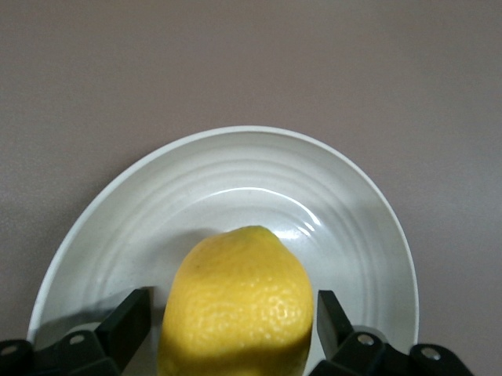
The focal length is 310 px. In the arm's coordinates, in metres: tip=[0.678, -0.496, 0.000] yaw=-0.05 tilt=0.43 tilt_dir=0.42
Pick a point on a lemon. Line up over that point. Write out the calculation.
Lemon: pixel (234, 306)
Spot straight below the gripper: (234, 306)
Gap right in the image ≈ -0.020 m
Gap up in the image ≈ 0.016 m
Image right, in the arm's axes = (cos(yaw), sin(yaw)) = (cos(-0.05), sin(-0.05)) = (0.999, -0.050)
Image up, in the arm's axes = (-sin(yaw), cos(yaw)) = (0.050, 0.999)
Move = gap right × image right + gap up × image up = -0.020 × (0.999, -0.050) + 0.016 × (0.050, 0.999) = (-0.019, 0.017) m
Target = tip + move = (0.678, -0.496) + (-0.019, 0.017) = (0.659, -0.479) m
Distance to move = √((-0.019)² + 0.017²) = 0.025 m
Lined up to begin with (within 0.02 m)? 0.025 ≥ 0.02, so no
